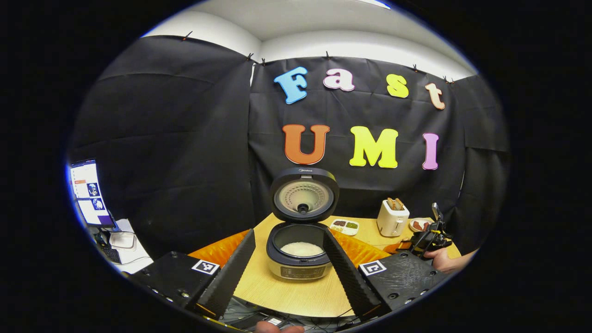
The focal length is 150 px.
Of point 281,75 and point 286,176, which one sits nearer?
point 286,176

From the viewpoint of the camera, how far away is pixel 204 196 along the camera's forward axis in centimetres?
75.9

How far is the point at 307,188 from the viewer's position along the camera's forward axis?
442 millimetres

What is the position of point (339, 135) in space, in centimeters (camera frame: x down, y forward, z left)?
(-23.4, 87.9, -28.4)

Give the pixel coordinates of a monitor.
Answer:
(88, 192)

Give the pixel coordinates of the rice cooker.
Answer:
[300,254]

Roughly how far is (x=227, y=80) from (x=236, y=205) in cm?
98.4

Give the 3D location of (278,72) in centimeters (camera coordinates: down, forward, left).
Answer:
(-82.7, 89.0, 12.1)

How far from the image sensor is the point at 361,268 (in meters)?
0.063

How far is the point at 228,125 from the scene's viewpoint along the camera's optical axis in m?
0.837

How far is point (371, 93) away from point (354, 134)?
1.208 feet

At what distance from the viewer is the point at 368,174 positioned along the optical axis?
0.848m

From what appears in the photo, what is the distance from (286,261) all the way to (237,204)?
0.767m

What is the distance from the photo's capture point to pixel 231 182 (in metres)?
0.912

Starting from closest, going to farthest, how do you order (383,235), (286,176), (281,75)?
(286,176), (383,235), (281,75)

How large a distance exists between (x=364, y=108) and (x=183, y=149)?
1118 millimetres

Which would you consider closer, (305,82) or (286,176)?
(286,176)

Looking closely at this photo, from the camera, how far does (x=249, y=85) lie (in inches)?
35.25

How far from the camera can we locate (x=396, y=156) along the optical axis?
30.89 inches
